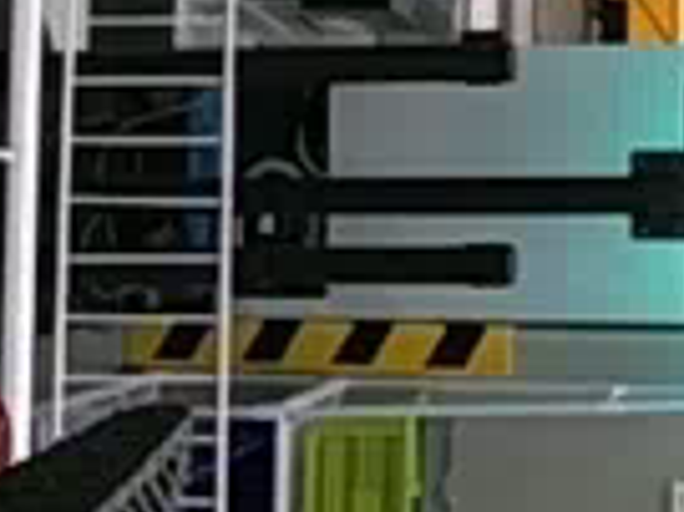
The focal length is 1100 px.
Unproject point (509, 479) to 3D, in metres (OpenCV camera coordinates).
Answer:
(0.324, 0.426, 2.145)

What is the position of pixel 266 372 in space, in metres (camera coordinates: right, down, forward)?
(-0.127, 0.215, 2.208)

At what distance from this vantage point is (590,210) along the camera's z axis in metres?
1.342

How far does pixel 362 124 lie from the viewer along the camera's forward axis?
2.281m

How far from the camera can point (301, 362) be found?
219.8cm

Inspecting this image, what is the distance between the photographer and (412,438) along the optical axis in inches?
73.68

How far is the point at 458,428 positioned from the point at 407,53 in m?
0.837

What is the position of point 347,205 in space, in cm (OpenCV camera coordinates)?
(1.2, -6.6, 144.6)

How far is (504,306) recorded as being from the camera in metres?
2.204

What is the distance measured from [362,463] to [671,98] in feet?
2.867

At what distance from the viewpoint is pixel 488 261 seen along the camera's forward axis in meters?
1.584

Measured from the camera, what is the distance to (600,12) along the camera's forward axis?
7315 millimetres

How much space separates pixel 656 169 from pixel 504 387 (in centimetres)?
86.9

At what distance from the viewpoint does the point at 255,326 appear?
226.2 cm

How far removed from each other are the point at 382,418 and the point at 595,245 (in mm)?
557

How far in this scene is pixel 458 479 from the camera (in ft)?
7.166
